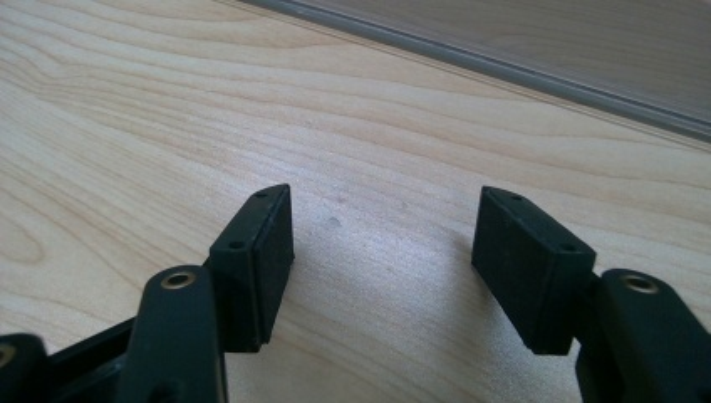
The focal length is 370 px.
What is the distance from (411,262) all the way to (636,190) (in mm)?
83

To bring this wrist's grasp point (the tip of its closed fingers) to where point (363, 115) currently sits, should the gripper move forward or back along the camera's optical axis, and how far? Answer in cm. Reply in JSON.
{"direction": "forward", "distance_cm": 2.6}

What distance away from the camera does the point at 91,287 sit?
106mm

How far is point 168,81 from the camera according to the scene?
0.15 meters

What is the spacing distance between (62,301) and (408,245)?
0.10m

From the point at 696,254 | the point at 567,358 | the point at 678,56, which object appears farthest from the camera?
the point at 678,56

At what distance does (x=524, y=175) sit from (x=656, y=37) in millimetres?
101

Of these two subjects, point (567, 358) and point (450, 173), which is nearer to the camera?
point (567, 358)

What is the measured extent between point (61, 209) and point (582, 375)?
15.0cm

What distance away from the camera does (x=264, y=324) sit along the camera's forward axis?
0.07 metres

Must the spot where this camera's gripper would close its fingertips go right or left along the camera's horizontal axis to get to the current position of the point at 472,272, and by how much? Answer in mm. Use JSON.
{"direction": "right", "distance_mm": 26}

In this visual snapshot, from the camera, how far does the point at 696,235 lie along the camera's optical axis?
11.5 centimetres

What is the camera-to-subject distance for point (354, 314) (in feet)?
0.34

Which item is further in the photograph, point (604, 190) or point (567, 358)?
point (604, 190)

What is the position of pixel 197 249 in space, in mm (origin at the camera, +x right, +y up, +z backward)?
(-49, -15, -112)

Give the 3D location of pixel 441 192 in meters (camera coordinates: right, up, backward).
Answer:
(0.029, 0.003, -0.122)

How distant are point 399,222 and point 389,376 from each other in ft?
0.15

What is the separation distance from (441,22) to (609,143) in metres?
0.09

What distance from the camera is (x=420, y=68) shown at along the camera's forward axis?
15.0cm

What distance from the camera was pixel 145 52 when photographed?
154 millimetres

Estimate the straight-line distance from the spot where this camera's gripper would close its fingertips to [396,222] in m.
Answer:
0.006

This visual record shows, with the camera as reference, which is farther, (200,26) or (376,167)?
(200,26)

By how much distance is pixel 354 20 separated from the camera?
0.535 feet

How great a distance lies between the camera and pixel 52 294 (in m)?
0.10

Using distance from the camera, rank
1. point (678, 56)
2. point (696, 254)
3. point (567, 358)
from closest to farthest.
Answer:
point (567, 358) < point (696, 254) < point (678, 56)

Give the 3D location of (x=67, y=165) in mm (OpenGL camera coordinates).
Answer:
(-100, 13, -127)

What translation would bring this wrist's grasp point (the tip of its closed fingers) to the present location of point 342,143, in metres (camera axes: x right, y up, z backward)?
(-0.013, 0.027, -0.019)
